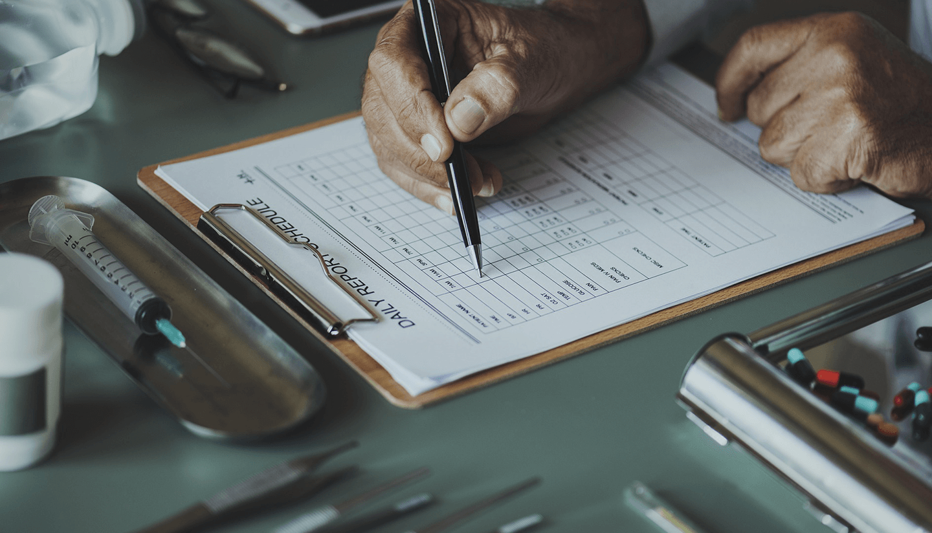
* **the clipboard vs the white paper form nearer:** clipboard
